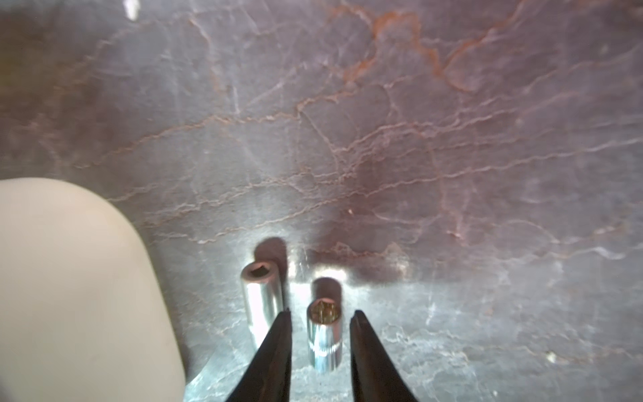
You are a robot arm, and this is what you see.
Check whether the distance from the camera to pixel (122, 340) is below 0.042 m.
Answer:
No
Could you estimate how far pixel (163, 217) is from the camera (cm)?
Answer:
10.8
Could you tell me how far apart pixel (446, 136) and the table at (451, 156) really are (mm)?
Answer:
8
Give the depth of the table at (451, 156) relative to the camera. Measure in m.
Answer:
0.090
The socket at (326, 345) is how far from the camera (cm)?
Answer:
10.1
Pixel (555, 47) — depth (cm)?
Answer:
7.8
